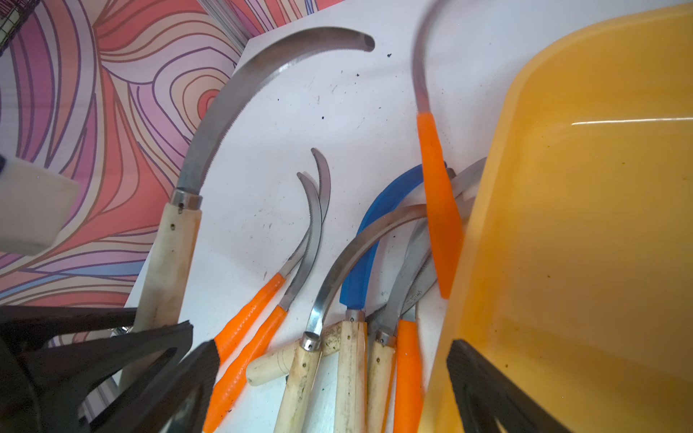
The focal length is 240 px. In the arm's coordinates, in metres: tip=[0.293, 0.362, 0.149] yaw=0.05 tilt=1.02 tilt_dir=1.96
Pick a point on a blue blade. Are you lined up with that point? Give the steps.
Blue blade: at (354, 287)
Going straight down, the gripper lands at: (415, 351)
Gap right in the picture: about -0.043 m
Gap up in the picture: about 0.048 m
Picture right, in the arm's axes = (cos(yaw), sin(yaw)) = (cos(0.05), sin(0.05)) = (0.999, 0.050)
Picture up, in the arm's axes = (-sin(yaw), cos(yaw)) = (-0.050, 0.999)
Move = gap right * picture right + gap up * picture up = -0.043 * (0.999, 0.050) + 0.048 * (-0.050, 0.999) = (-0.045, 0.046) m
Target = tip + move = (0.293, 0.362) + (-0.045, 0.046) = (0.248, 0.408) m
Length of the move = sqrt((-0.045)^2 + 0.046^2) = 0.064 m
Lined up (within 0.02 m)? 0.064 >= 0.02, so no
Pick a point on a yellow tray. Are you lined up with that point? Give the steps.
Yellow tray: at (571, 301)
Going straight down, the gripper lands at: (415, 351)
Gap right in the picture: about 0.109 m
Gap up in the picture: about 0.029 m
Picture right, in the arm's axes = (cos(yaw), sin(yaw)) = (cos(0.05), sin(0.05)) = (0.999, 0.050)
Picture up, in the arm's axes = (-sin(yaw), cos(yaw)) = (-0.050, 0.999)
Move = gap right * picture right + gap up * picture up = 0.109 * (0.999, 0.050) + 0.029 * (-0.050, 0.999) = (0.107, 0.034) m
Target = tip + move = (0.293, 0.362) + (0.107, 0.034) = (0.400, 0.396) m
Length of the move = sqrt(0.107^2 + 0.034^2) = 0.112 m
Lined up (within 0.02 m)? 0.112 >= 0.02, so no
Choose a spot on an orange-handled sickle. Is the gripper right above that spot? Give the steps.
Orange-handled sickle: at (229, 385)
Going straight down, the gripper lands at: (415, 351)
Gap right in the picture: about -0.205 m
Gap up in the picture: about -0.034 m
Picture right, in the arm's axes = (cos(yaw), sin(yaw)) = (cos(0.05), sin(0.05)) = (0.999, 0.050)
Picture up, in the arm's axes = (-sin(yaw), cos(yaw)) = (-0.050, 0.999)
Move = gap right * picture right + gap up * picture up = -0.205 * (0.999, 0.050) + (-0.034) * (-0.050, 0.999) = (-0.203, -0.044) m
Target = tip + move = (0.293, 0.362) + (-0.203, -0.044) = (0.090, 0.318) m
Length of the move = sqrt((-0.203)^2 + (-0.044)^2) = 0.208 m
Lined up (within 0.02 m)? 0.208 >= 0.02, so no
